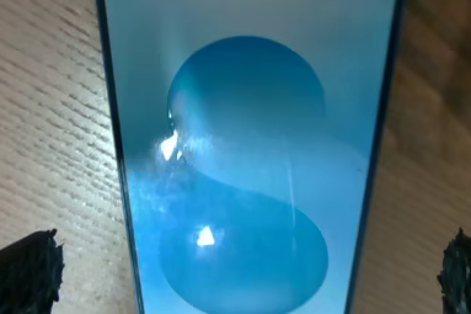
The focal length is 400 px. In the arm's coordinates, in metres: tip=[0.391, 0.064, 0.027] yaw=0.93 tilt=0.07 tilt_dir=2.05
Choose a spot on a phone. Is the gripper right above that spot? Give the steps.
Phone: pixel (246, 127)
Spot straight below the gripper: (248, 193)
Error right in the picture ≈ 0.000 m
Error up in the picture ≈ 0.021 m
Picture right, in the arm's axes = (cos(yaw), sin(yaw)) = (cos(0.93), sin(0.93)) = (0.598, 0.802)
Picture up, in the arm's axes = (-sin(yaw), cos(yaw)) = (-0.802, 0.598)
Move = error right * picture right + error up * picture up = 0.000 * (0.598, 0.802) + 0.021 * (-0.802, 0.598) = (-0.017, 0.013) m
Goal = tip + move = (0.391, 0.064) + (-0.017, 0.013) = (0.374, 0.077) m
Distance to move = sqrt((-0.017)^2 + 0.013^2) = 0.021 m
Lined up (within 0.02 m)? 0.021 >= 0.02, so no
